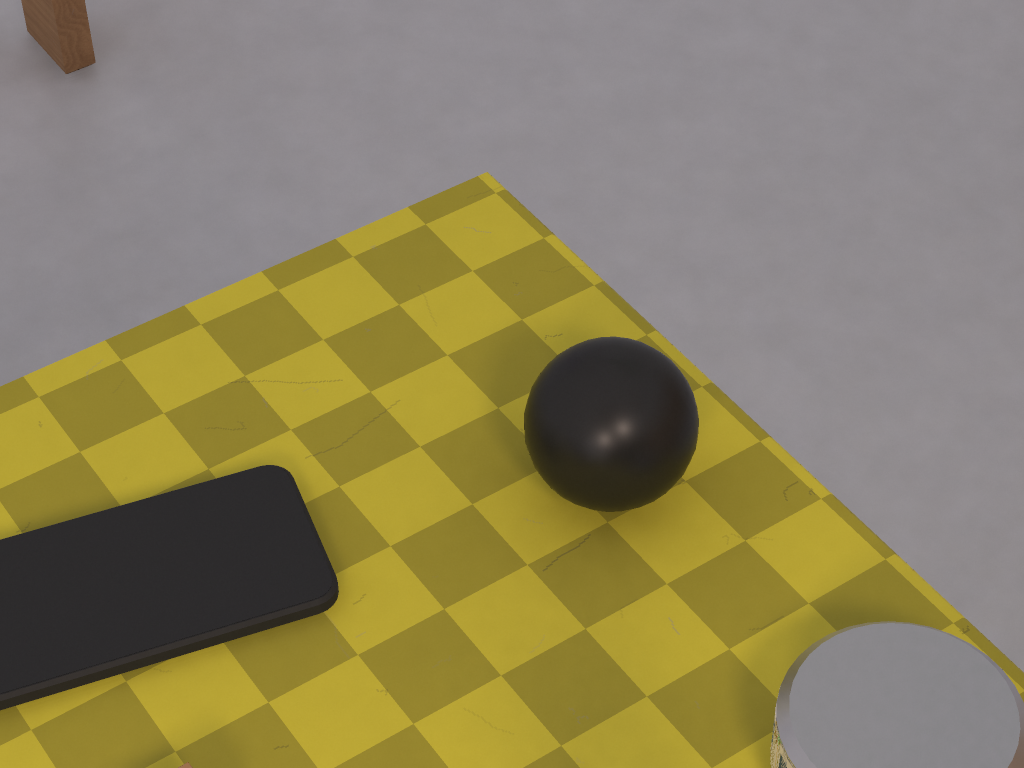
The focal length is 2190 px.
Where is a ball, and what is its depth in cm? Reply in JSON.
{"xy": [611, 424], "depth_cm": 80.0}
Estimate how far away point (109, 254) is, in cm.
212.8
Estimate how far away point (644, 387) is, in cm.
80.5
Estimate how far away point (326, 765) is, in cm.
76.3
